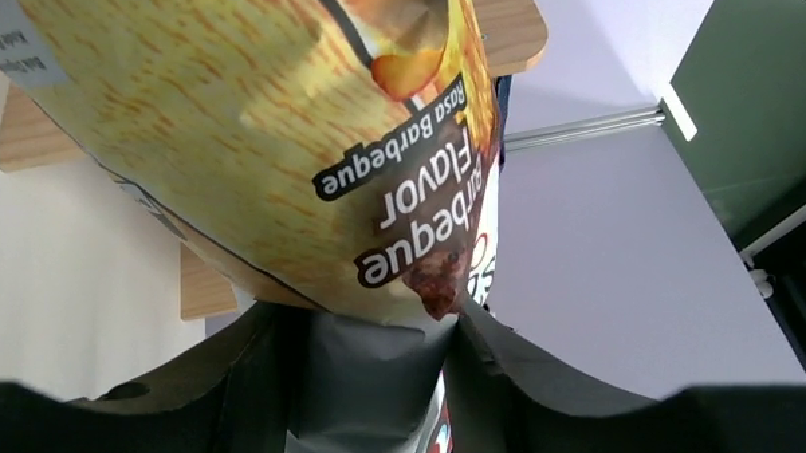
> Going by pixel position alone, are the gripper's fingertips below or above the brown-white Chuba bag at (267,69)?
below
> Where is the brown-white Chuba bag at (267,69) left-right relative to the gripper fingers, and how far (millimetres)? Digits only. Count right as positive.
-15
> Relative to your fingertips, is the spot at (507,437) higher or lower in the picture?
lower
